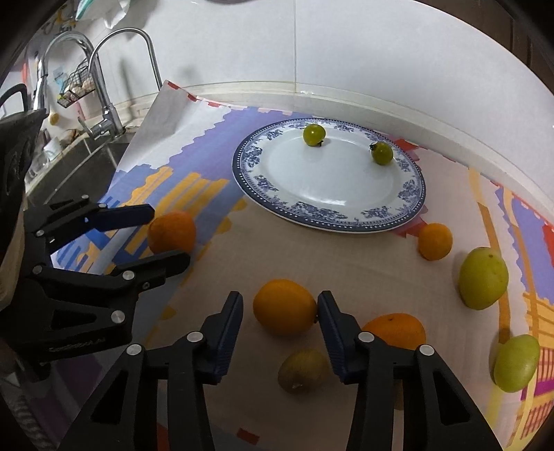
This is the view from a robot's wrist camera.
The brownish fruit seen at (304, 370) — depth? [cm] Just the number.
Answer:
9.1
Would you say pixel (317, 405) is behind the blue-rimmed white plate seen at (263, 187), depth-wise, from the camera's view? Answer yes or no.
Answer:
No.
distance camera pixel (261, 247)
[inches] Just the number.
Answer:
6.5
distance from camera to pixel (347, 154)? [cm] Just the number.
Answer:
23.8
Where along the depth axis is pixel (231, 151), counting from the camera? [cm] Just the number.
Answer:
25.2
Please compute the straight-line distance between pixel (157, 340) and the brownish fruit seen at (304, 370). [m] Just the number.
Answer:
0.102
